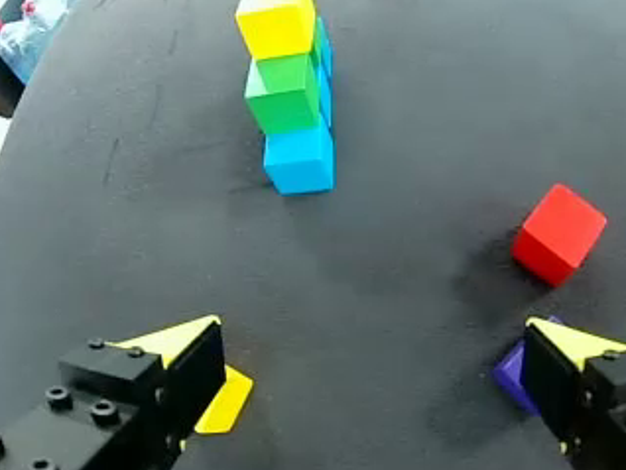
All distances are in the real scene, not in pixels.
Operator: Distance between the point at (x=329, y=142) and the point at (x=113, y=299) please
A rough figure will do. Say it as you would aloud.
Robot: Six inches.
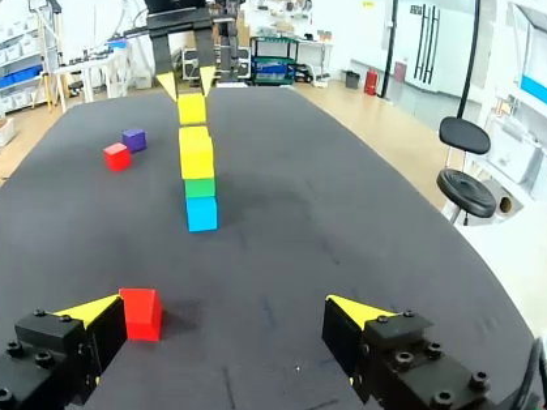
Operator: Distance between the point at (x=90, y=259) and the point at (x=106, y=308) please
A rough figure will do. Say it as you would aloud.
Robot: Eight inches.
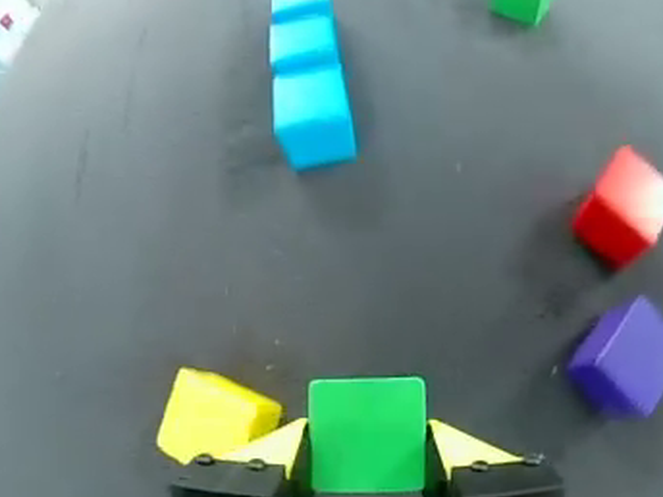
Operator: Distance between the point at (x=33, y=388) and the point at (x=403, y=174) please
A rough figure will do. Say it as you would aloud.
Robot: Nine inches.
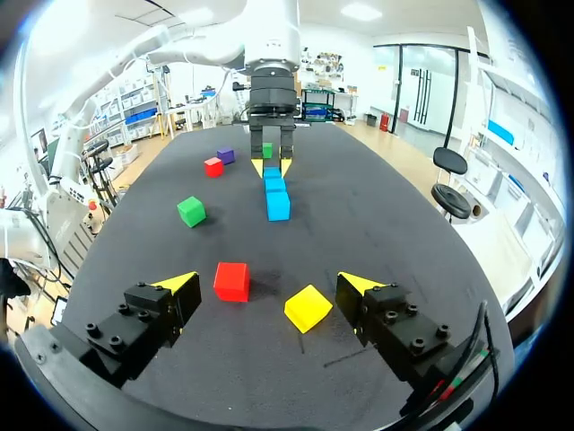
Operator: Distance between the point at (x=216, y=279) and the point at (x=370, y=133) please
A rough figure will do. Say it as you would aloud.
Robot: One hundred sixty-eight inches.
